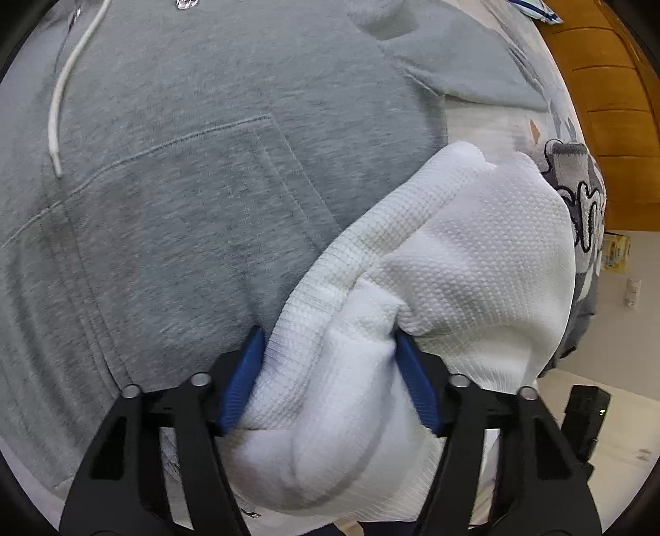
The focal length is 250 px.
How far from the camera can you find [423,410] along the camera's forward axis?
0.239 ft

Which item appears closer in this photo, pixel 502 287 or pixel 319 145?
pixel 502 287

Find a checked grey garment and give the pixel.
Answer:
(582, 194)

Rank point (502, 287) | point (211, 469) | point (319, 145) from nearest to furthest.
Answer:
point (211, 469) → point (502, 287) → point (319, 145)

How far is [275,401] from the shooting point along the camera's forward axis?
0.290 feet

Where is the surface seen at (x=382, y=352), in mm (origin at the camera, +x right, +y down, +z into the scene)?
(21, 33, 95)

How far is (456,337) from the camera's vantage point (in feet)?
0.326

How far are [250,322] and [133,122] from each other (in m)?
0.120

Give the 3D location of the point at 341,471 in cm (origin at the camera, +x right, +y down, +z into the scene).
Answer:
(0.5, 8.1, 7.8)

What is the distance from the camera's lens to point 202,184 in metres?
0.103

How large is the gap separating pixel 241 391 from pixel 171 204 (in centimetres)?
8.5

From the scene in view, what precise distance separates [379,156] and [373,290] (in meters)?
0.085

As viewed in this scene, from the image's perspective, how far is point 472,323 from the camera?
9.2cm

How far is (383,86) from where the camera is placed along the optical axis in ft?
0.458

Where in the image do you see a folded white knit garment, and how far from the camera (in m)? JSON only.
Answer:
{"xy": [454, 264], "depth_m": 0.091}

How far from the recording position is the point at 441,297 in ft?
0.304

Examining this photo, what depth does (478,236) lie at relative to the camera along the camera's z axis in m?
0.090

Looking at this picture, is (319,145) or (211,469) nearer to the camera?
(211,469)

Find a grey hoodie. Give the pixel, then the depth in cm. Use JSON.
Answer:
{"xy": [186, 186], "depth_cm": 10.0}

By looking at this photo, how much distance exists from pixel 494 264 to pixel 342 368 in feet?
0.236
